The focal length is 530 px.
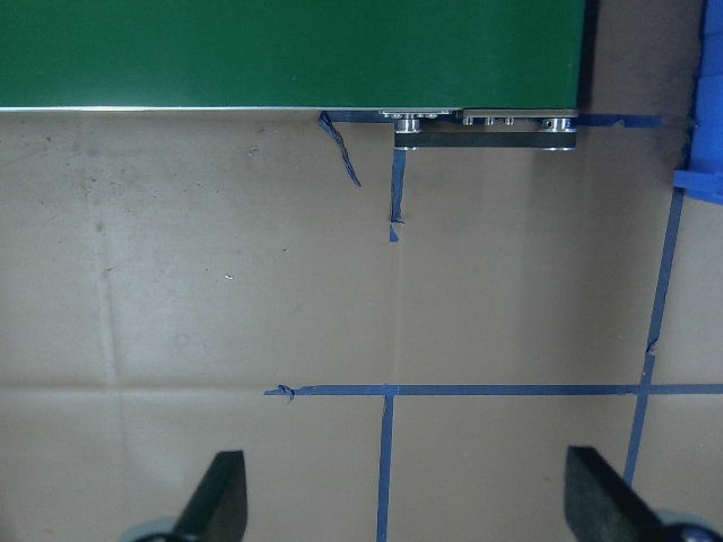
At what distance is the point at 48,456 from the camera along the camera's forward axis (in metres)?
0.485

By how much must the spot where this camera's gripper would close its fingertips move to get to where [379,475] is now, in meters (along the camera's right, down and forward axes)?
(0.003, 0.138, 0.342)

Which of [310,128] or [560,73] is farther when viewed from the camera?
[310,128]

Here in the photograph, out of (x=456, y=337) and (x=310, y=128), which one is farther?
(x=456, y=337)

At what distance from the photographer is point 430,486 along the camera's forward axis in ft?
1.661

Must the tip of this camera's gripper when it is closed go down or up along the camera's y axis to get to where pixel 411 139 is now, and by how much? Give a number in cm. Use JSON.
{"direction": "up", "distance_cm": 15.3}

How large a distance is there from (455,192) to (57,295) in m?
0.349

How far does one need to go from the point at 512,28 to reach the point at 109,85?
0.867ft

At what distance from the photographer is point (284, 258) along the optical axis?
445 mm

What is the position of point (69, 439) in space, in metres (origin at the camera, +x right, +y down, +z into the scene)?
(-0.271, 0.155, 0.482)

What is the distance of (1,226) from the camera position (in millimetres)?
431

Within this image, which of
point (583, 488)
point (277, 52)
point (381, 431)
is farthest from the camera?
point (381, 431)

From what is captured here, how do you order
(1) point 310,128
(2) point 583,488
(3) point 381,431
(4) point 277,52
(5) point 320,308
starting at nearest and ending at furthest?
1. (2) point 583,488
2. (4) point 277,52
3. (1) point 310,128
4. (5) point 320,308
5. (3) point 381,431

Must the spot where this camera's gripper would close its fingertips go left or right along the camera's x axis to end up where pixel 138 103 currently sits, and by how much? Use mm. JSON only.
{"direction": "left", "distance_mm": 159}

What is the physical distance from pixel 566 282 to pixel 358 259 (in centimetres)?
18.3

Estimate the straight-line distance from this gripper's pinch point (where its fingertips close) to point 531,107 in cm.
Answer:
27.4

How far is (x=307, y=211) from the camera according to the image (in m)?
0.436

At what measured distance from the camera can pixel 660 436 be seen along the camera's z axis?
1.647 ft

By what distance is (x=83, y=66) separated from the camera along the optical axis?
336mm

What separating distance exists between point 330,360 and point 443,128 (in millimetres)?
223

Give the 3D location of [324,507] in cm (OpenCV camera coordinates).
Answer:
(-3.8, 22.9, 50.8)

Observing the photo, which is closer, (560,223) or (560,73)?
(560,73)

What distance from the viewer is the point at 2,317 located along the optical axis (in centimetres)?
45.0

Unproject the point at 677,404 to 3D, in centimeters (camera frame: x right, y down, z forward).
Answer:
(29.6, 12.6, 49.4)

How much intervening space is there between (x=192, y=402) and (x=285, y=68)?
30.3cm

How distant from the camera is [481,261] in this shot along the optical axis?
452 mm

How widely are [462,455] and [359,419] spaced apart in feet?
0.346
